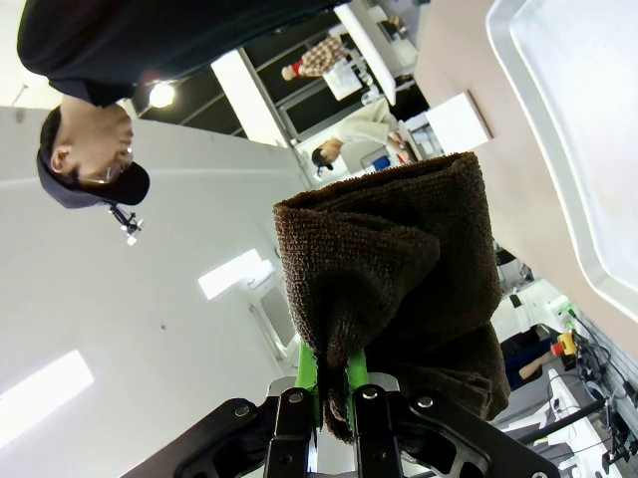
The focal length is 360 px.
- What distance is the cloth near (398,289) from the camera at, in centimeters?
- 11.9 cm from the camera.
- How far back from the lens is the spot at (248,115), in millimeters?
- 5887 mm.
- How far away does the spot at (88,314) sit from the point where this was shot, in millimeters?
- Close to 1652 mm.
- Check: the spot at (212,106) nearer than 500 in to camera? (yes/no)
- Yes.
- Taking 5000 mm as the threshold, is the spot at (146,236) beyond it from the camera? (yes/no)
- No.
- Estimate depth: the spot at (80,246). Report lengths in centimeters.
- Roughly 176.4 cm from the viewpoint.
